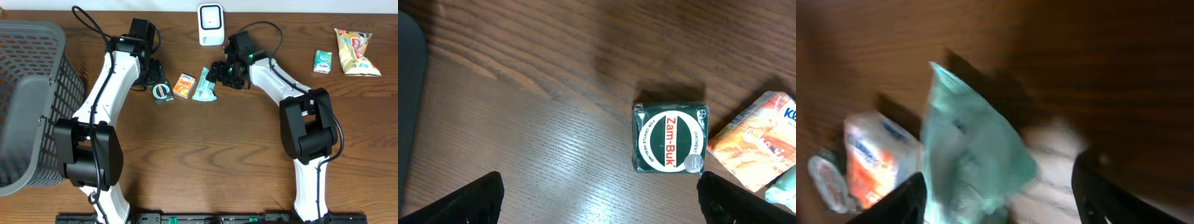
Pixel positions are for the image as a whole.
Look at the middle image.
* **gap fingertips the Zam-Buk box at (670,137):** 101 mm
